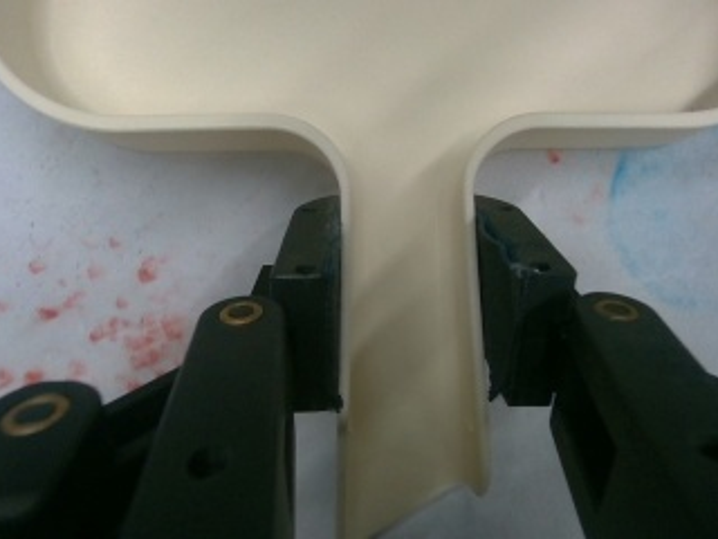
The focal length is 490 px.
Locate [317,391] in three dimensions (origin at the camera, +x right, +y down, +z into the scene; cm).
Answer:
(-0.6, 1.8, 7.3)

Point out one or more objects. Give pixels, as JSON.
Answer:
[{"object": "blue ring-shaped stain", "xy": [710, 225]}]

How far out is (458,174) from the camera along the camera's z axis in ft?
0.330

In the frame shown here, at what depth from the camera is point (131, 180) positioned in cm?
11.7

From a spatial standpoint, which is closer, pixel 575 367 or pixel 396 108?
pixel 575 367

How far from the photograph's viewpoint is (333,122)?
10.5 centimetres

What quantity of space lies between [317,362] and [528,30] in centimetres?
8.6

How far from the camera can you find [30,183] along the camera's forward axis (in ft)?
0.391

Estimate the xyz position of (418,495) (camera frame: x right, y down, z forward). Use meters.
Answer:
(0.012, 0.044, 0.095)

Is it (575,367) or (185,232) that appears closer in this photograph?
(575,367)

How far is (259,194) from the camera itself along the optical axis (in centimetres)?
11.5

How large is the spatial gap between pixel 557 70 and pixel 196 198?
0.283 ft

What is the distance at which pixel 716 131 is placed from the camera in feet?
0.362

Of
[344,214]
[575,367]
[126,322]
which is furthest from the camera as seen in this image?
[126,322]

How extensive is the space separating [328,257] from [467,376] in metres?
0.038

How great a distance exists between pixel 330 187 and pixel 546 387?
0.060 meters

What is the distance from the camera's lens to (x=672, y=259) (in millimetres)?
108

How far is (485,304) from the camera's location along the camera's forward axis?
82 millimetres
